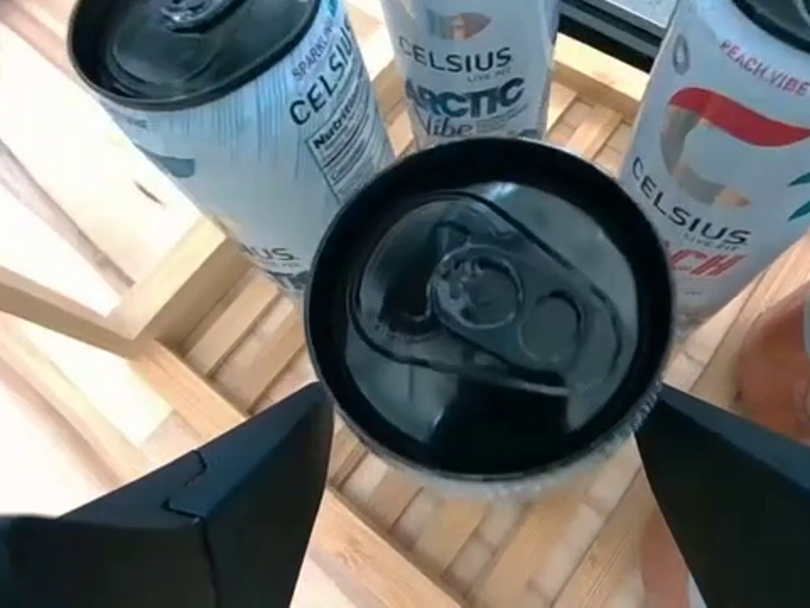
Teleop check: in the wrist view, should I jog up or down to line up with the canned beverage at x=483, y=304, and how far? 26 mm up.
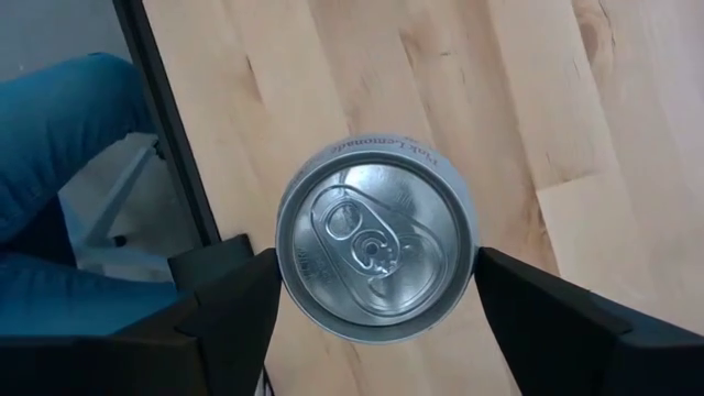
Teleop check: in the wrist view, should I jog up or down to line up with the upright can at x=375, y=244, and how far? 10 mm up.
